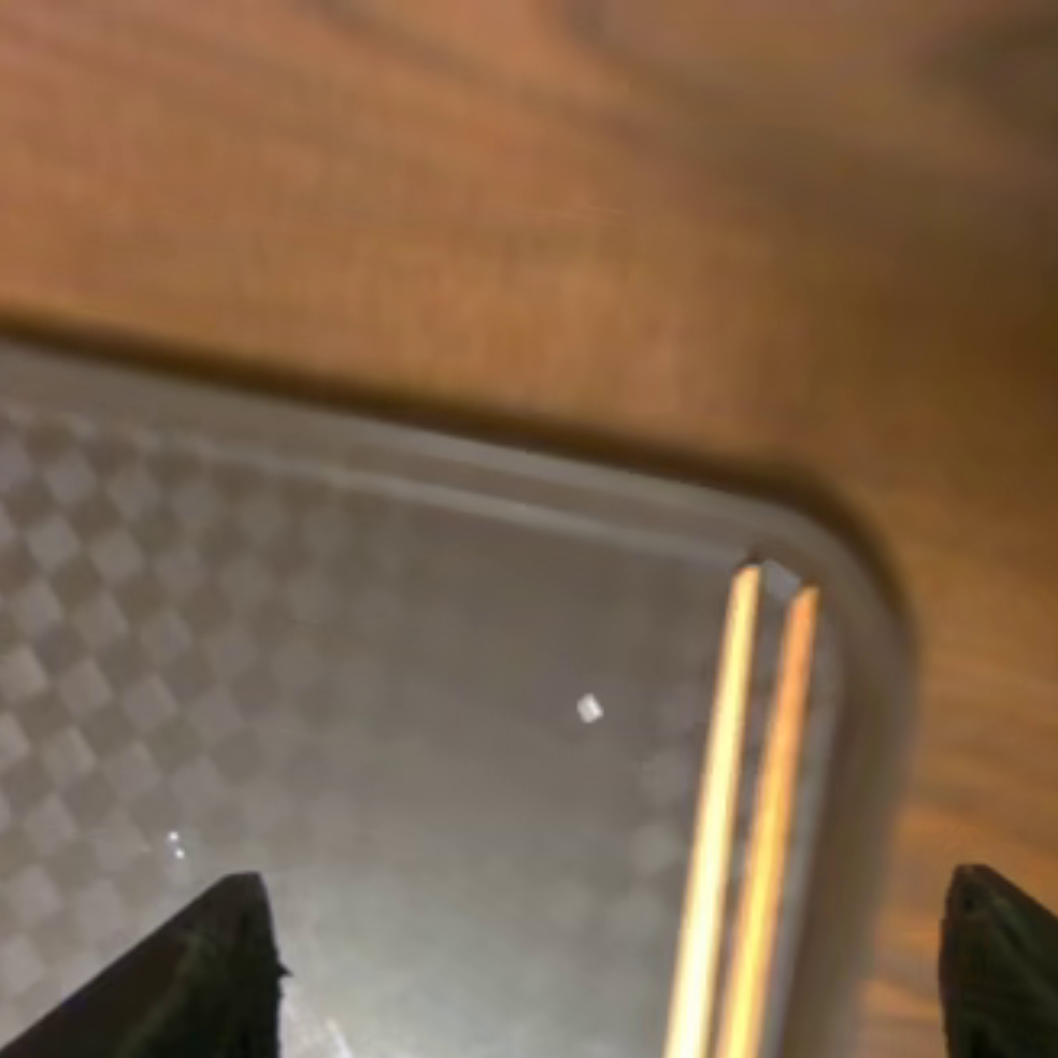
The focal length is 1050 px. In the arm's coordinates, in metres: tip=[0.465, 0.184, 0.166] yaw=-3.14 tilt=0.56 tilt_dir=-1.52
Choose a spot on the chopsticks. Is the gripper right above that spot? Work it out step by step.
Chopsticks: pixel (766, 840)
Where the gripper would land: (641, 805)
Offset right in the picture ~ 0.030 m
Offset up in the picture ~ -0.008 m
Picture right, in the arm's axes = (cos(yaw), sin(yaw)) = (cos(-3.14), sin(-3.14)) = (-1.000, -0.002)
Picture up, in the arm's axes = (-sin(yaw), cos(yaw)) = (0.002, -1.000)
Move = offset right * picture right + offset up * picture up = 0.030 * (-1.000, -0.002) + (-0.008) * (0.002, -1.000) = (-0.030, 0.008) m
Target = tip + move = (0.465, 0.184) + (-0.030, 0.008) = (0.435, 0.192) m
Length of the move = sqrt((-0.030)**2 + 0.008**2) = 0.031 m
Lined up (within 0.02 m)? 0.031 >= 0.02, so no
